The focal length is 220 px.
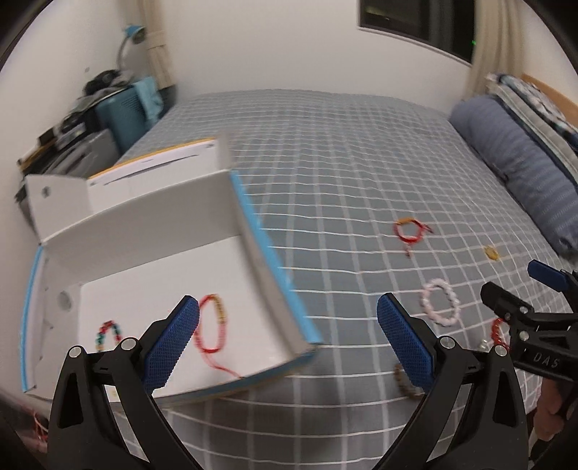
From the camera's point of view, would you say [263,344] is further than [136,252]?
No

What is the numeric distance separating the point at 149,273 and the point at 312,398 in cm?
28.4

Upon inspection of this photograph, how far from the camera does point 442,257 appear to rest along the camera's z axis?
0.311 metres

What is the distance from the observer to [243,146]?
608mm

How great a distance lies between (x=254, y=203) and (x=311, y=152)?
267 millimetres

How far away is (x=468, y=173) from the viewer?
1.823ft

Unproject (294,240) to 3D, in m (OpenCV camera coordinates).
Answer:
(0.012, 0.004, 0.341)

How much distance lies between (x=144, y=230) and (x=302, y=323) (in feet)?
0.820

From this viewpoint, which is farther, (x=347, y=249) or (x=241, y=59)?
(x=241, y=59)

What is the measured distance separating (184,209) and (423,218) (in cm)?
42.1

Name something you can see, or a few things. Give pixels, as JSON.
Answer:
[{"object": "red cord bracelet", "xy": [213, 327]}, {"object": "multicoloured bead bracelet", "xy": [107, 332]}, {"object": "open white box", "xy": [253, 253]}]

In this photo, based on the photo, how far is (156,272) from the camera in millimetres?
293

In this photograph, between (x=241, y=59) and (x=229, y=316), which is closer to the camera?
(x=229, y=316)

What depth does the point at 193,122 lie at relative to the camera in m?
0.781

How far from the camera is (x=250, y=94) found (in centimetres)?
88.8

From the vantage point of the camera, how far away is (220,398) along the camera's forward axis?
0.189 m

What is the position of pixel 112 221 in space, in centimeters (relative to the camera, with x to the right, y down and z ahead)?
(-23.2, -2.2, 22.7)

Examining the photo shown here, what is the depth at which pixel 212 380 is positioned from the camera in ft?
0.662
